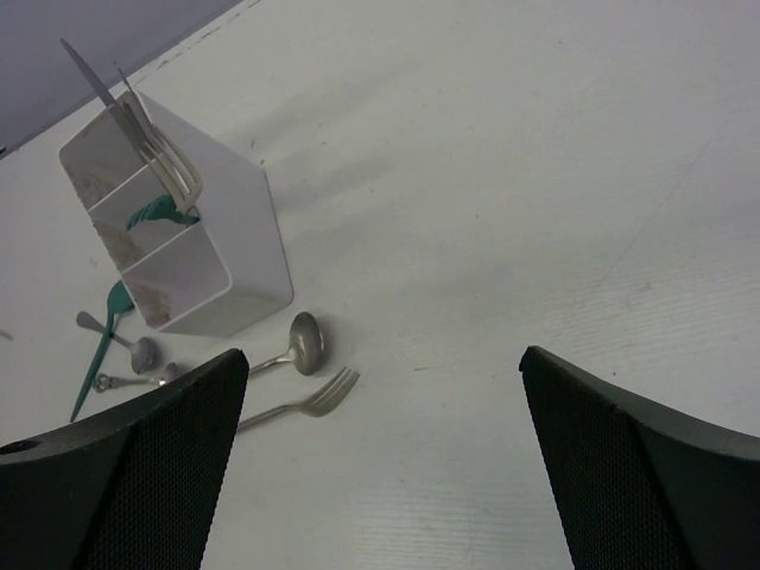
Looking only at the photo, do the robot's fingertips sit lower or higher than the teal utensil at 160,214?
Lower
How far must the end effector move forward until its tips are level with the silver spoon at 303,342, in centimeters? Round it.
Around 12 cm
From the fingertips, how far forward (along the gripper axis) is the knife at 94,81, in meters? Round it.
Around 0.19 m
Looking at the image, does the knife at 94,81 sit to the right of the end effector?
No
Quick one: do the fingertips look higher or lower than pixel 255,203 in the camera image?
Lower
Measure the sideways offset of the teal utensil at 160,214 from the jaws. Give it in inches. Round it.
Left 7 in
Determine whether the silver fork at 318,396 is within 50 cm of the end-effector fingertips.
Yes
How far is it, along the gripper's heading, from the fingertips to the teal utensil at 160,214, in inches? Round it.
Around 7 in
